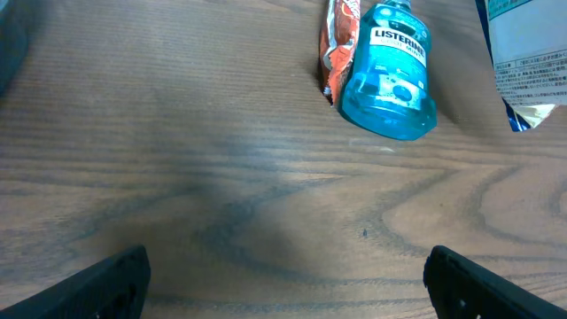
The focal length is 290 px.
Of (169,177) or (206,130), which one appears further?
(206,130)

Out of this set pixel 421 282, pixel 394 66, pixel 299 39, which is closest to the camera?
pixel 421 282

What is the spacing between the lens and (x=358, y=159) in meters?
0.229

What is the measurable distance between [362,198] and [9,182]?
8.66 inches

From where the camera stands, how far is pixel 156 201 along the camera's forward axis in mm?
175

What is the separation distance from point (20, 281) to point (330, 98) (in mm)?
231

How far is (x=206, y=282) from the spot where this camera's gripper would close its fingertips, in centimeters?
8.9

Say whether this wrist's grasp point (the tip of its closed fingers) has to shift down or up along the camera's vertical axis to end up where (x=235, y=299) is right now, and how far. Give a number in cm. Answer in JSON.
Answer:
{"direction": "down", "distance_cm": 4.6}

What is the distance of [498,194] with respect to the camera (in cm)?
25.3

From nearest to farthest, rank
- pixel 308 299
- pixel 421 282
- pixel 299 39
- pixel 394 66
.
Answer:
pixel 308 299 → pixel 421 282 → pixel 394 66 → pixel 299 39

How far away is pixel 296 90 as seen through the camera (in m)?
0.242

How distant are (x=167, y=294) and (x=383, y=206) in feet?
0.511

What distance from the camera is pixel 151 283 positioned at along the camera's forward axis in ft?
0.514

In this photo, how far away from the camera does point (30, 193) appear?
0.159 m

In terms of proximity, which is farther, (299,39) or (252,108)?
(299,39)

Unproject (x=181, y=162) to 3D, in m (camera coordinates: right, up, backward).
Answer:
(-0.069, -0.002, -0.190)

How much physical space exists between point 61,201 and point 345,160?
0.614 ft

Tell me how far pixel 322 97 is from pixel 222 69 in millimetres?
86

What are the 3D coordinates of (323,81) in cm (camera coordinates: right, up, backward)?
(3.4, 6.9, -25.4)

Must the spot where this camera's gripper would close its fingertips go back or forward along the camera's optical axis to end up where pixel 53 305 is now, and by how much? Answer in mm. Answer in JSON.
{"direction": "back", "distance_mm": 36}

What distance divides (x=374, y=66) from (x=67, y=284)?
229 millimetres

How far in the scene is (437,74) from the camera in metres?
0.303

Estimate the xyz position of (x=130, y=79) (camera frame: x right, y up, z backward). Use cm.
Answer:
(-11.2, 5.8, -20.6)

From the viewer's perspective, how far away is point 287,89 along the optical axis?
0.241 metres

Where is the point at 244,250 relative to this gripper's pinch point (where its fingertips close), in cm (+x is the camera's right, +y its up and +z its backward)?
(-2.4, -2.2, -8.2)

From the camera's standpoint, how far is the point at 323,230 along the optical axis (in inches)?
7.71

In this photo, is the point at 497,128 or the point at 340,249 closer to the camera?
the point at 340,249
